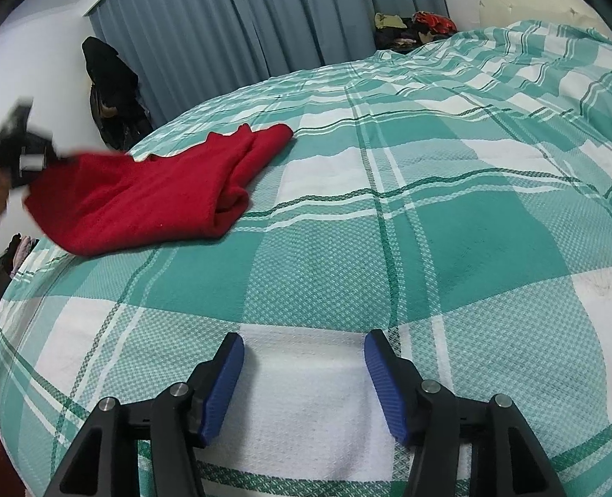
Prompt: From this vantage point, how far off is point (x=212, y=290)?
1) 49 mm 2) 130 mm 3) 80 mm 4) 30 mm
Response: 2

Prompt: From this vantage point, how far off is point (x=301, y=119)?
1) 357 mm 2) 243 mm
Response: 1

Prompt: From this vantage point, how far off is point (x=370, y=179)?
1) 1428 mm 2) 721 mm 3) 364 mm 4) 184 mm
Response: 4

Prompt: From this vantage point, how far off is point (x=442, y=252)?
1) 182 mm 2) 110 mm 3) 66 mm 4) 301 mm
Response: 2

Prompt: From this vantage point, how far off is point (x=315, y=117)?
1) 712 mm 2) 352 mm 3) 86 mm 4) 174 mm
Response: 2

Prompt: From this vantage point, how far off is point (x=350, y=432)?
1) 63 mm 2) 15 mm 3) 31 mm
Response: 1

